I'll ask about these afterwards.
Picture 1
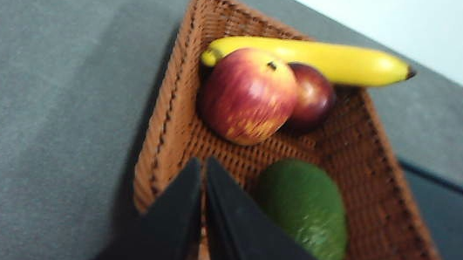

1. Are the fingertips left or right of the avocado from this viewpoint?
left
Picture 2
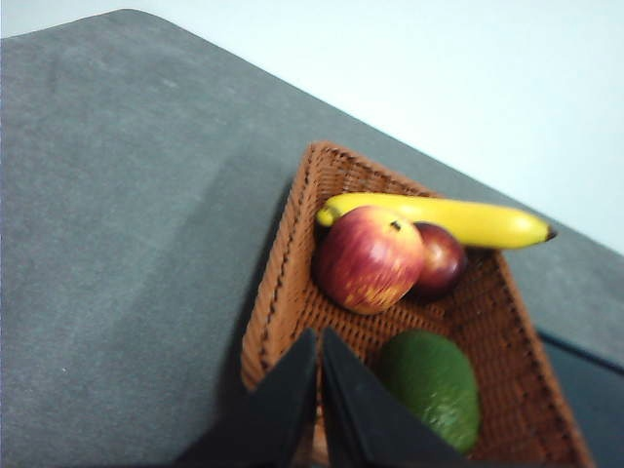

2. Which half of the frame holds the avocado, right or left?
right
